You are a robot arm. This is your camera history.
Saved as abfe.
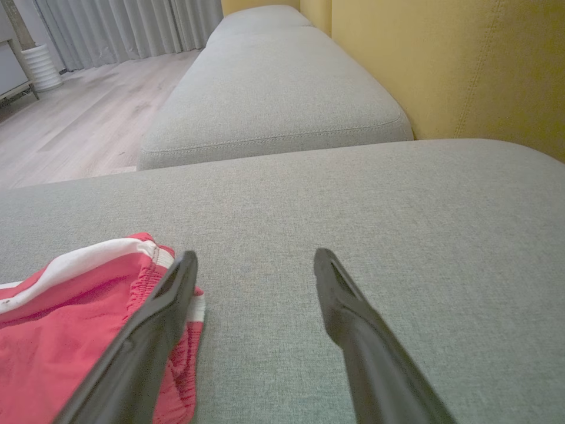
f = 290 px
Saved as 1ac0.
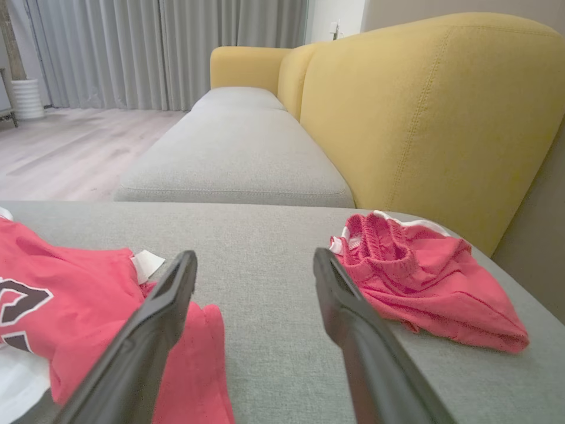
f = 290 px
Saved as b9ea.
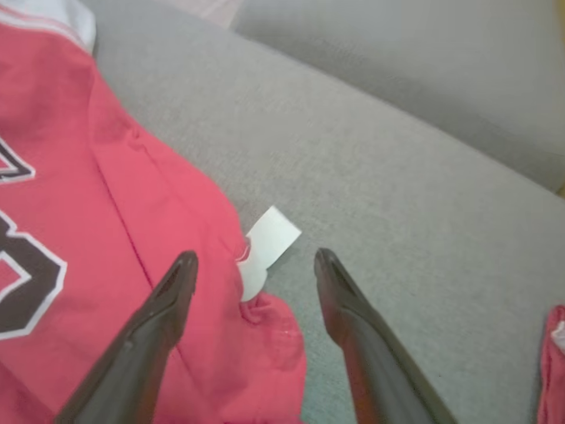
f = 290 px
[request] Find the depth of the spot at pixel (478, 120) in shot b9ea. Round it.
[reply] 44 cm
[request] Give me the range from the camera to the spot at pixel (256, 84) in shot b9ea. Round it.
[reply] 30 cm
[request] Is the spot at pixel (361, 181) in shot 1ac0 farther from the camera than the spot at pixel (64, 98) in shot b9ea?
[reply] Yes
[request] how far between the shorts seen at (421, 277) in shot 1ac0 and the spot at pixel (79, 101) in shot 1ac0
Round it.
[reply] 428 cm
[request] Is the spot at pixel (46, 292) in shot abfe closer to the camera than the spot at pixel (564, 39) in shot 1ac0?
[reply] Yes
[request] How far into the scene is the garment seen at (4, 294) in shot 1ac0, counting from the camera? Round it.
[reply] 19 cm
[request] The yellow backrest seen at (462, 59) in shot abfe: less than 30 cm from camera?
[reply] No
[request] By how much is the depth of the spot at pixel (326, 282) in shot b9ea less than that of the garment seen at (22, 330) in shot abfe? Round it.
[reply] 7 cm
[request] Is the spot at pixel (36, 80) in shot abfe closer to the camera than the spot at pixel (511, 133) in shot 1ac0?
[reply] No
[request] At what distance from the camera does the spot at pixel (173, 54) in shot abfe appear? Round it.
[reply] 323 cm
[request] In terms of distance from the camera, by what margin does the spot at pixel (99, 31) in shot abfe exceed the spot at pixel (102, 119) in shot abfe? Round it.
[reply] 133 cm
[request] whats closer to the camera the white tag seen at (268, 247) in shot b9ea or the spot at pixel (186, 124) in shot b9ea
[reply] The white tag seen at (268, 247) in shot b9ea
